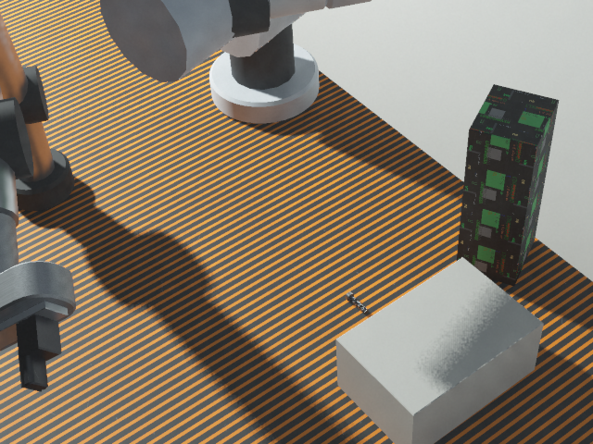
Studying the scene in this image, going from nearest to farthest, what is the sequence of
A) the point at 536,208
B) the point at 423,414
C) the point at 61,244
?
1. the point at 423,414
2. the point at 536,208
3. the point at 61,244

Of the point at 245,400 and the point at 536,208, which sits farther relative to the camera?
the point at 536,208

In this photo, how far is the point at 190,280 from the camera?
110.2cm

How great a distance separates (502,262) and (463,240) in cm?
4.7

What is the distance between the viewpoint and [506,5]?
147.9 centimetres

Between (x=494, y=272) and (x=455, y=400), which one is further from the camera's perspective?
(x=494, y=272)

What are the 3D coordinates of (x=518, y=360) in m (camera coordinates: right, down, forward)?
(0.212, 0.132, 0.956)

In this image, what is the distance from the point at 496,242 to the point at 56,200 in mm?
515

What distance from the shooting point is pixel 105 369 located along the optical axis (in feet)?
3.359

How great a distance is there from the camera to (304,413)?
97.4 centimetres

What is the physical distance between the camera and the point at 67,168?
1.192m

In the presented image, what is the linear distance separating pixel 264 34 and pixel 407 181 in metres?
0.243

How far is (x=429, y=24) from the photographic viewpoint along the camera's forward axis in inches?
65.32

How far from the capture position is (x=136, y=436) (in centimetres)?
96.6

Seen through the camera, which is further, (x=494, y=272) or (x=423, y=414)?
(x=494, y=272)

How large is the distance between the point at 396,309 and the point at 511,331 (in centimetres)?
11.0

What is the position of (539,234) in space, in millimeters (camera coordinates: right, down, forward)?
(408, 21, 1678)

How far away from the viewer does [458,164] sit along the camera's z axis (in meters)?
1.783

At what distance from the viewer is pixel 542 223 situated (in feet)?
5.437

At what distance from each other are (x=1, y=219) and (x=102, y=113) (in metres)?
0.605

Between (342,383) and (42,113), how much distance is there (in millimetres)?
445

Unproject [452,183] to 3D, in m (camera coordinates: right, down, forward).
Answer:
(0.185, -0.046, 1.188)

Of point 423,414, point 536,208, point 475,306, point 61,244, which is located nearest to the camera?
point 423,414
